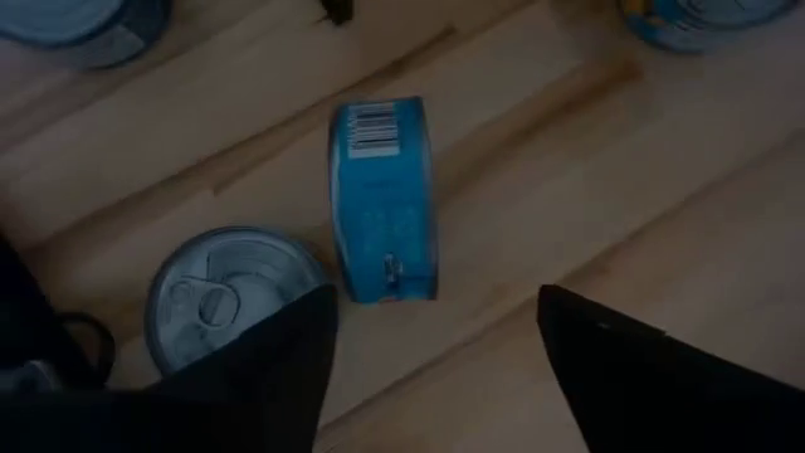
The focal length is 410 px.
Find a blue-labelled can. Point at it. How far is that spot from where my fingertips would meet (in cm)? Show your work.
Where the fingertips would meet: at (443, 301), depth ≈ 11.0 cm
Blue-labelled can: at (381, 174), depth ≈ 12.1 cm
Ahead = object depth − fingertip depth = 12.1 − 11.0 = 1.1 cm
Right of the fingertips ≈ -1.7 cm
Down from the fingertips ≈ -3.6 cm
Straight-line distance = √(ahead² + right² + down²) = √(1.1² + (-1.7)² + (-3.6)²) = 4.1 cm
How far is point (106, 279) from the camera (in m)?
0.207
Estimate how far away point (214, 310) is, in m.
0.180
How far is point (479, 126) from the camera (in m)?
0.214
